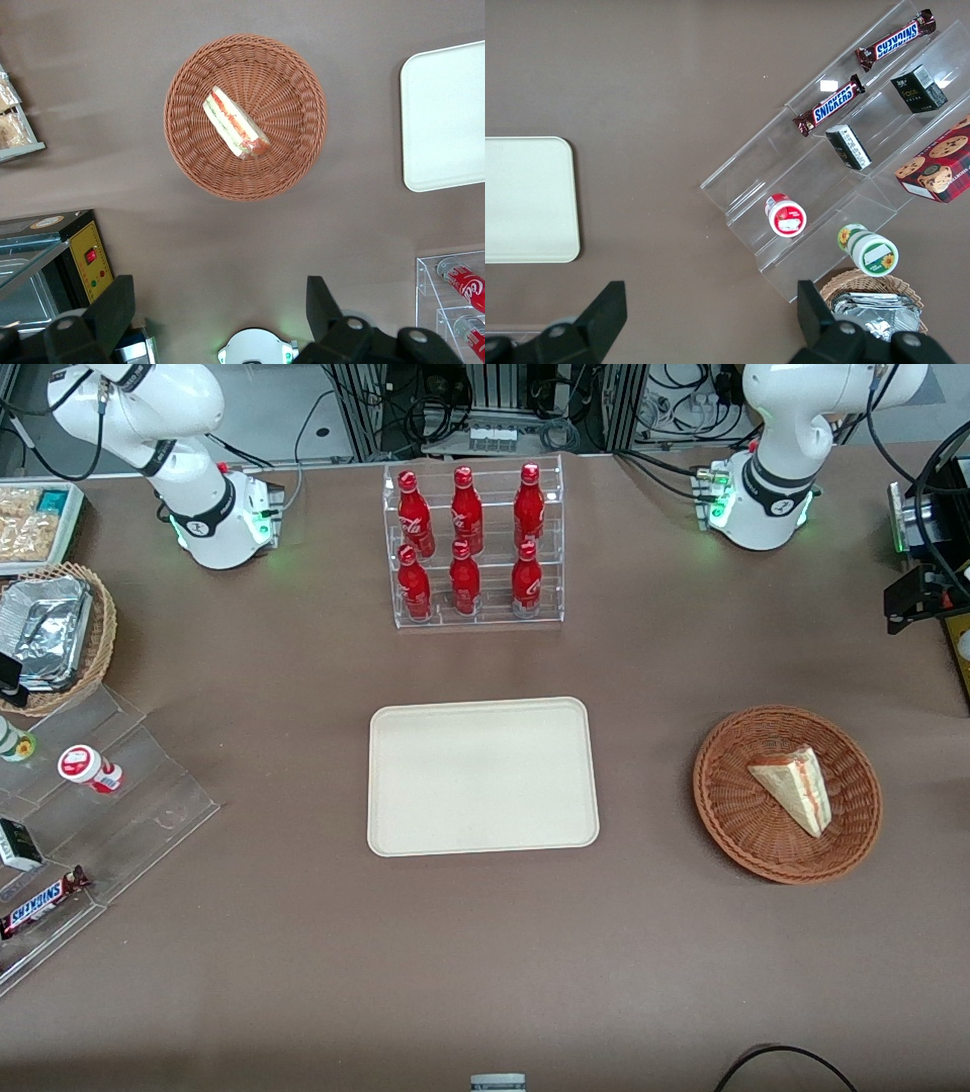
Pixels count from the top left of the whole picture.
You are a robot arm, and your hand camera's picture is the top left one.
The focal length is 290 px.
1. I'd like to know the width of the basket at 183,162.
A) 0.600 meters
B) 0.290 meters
B
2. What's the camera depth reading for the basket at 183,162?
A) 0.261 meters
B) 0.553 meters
B
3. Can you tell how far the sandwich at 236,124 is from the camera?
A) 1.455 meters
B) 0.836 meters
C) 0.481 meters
C
